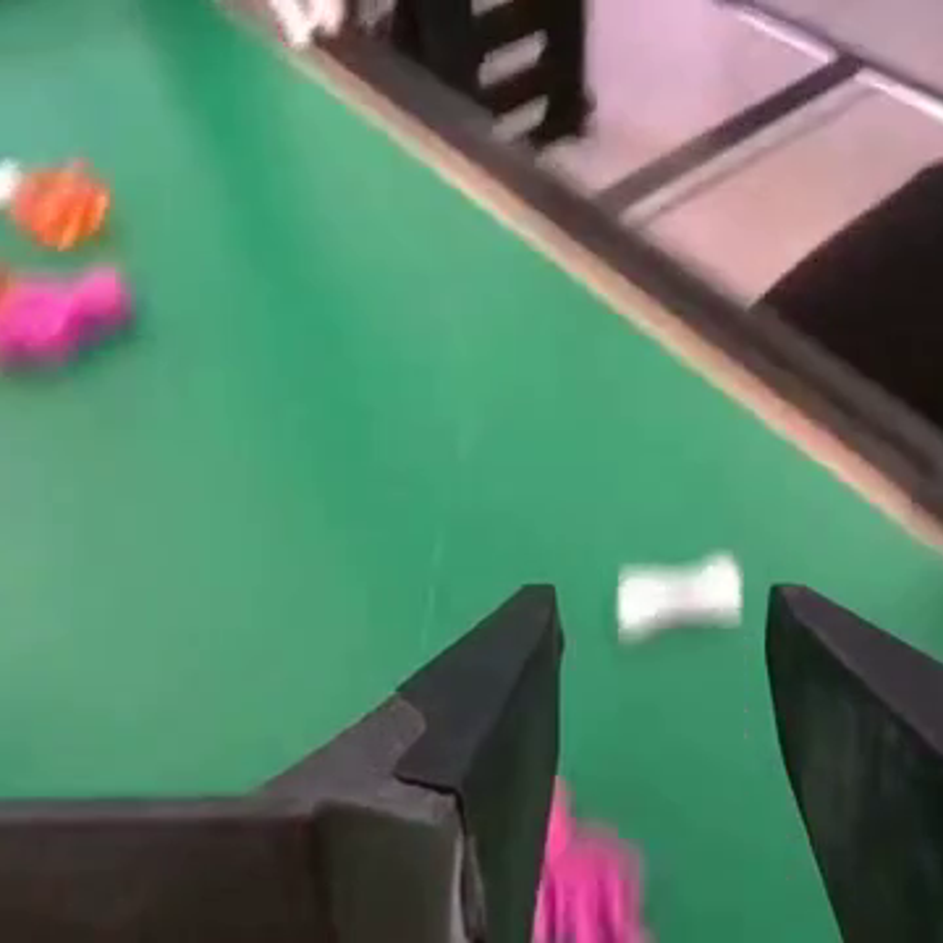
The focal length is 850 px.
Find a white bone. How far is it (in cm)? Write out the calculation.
Location: (671, 598)
Endpoints: (620, 605), (739, 588)
Apparent span = sqrt((739 - 620)**2 + (605 - 588)**2) = 120 px
Actual span ~ 2.6 cm
Depth = focal length * actual span / apparent span = 850 * 2.6 / 120 = 18.4 cm
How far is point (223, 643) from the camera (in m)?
0.17
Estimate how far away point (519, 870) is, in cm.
7.9
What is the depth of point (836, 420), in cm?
21.1
